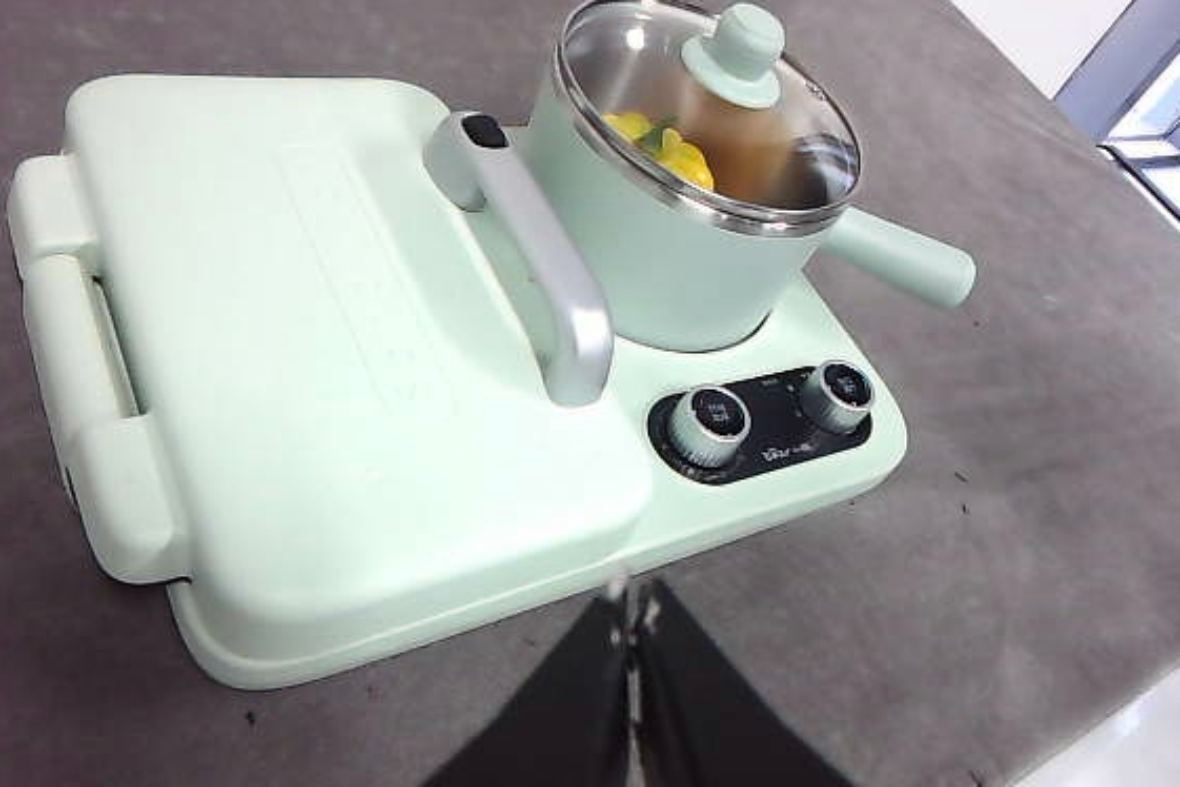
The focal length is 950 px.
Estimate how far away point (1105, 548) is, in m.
0.59
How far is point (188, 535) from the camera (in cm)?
29.5
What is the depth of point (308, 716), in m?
0.35
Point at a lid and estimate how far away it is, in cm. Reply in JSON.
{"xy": [686, 93], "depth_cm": 43.1}
